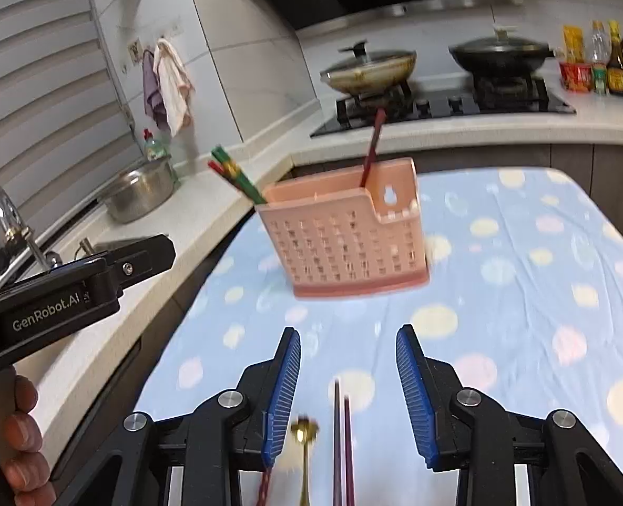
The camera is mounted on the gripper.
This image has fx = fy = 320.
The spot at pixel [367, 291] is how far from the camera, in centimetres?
That's 41.2 cm.

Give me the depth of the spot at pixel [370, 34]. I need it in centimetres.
106.2 cm.

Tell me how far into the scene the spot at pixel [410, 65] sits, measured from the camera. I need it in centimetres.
That's 85.2 cm.

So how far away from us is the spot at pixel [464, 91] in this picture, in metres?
The camera is 0.959 m from the spot at pixel [464, 91].

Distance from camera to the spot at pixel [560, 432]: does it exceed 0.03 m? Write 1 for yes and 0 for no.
1

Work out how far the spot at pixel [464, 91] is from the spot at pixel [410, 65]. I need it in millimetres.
~259 mm

